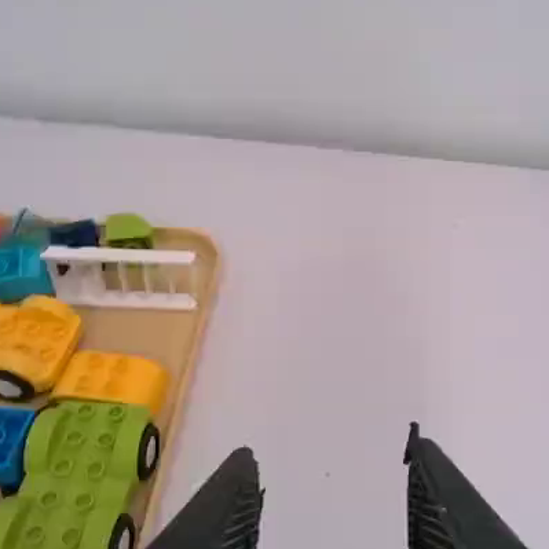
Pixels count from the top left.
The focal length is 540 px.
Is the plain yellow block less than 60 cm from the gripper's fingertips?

Yes.

